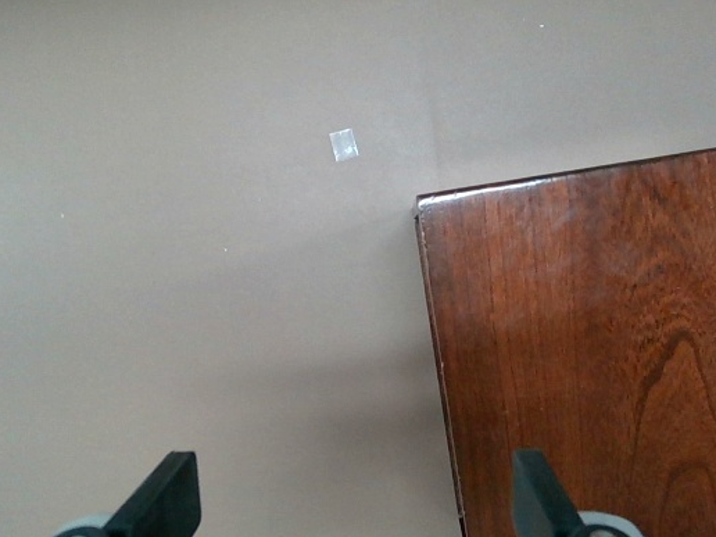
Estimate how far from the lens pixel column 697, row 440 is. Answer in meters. 0.330 meters
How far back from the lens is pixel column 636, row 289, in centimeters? 32.4 centimeters
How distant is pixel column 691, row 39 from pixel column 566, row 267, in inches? 12.7 inches
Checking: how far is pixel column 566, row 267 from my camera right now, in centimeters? 32.5 centimeters
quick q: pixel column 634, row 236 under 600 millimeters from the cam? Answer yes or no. Yes
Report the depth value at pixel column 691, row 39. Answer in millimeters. 492 millimeters
